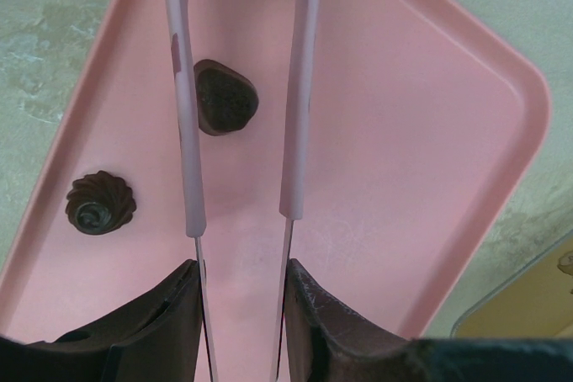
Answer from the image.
Prompt: Which side of the tray seen at (432, 98) do I nudge, left or right, so it ends up farther from the middle of the image?
A) right
B) left
Response: B

Prompt: Is the part of the tray seen at (432, 98) lost if only the right half of the frame is kept?
A) yes
B) no
Response: B

